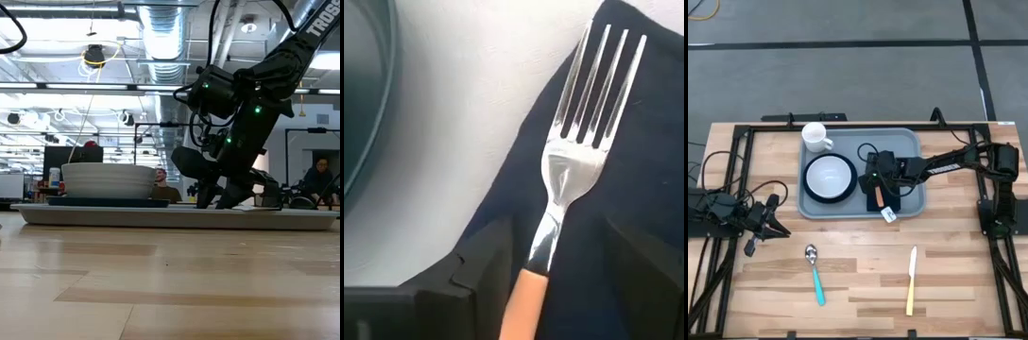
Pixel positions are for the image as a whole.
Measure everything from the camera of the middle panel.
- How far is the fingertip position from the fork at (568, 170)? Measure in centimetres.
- 2.0 centimetres.
